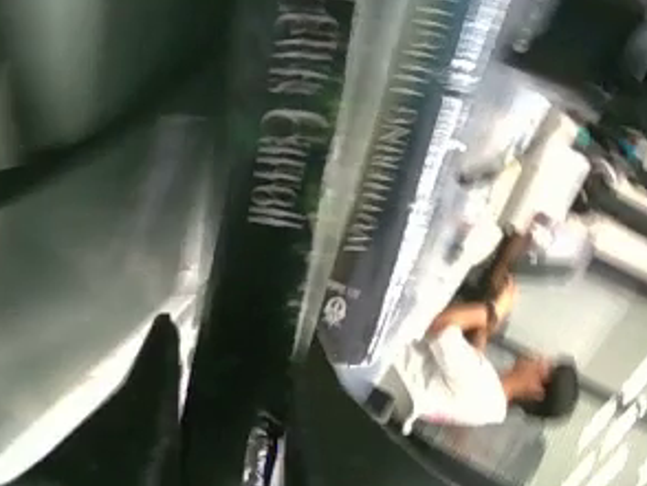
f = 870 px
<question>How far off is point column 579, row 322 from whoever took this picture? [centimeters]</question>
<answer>It's about 463.6 centimeters away.</answer>
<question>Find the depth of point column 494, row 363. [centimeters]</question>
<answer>Close to 366.2 centimeters.</answer>
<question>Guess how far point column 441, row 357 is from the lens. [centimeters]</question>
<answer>Looks like 338.4 centimeters.</answer>
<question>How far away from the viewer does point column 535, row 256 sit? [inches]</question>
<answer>Somewhere near 150.8 inches.</answer>
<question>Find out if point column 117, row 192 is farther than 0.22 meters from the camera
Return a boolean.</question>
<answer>false</answer>
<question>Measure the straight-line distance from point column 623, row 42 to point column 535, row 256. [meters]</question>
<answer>About 3.489 meters, straight-line.</answer>
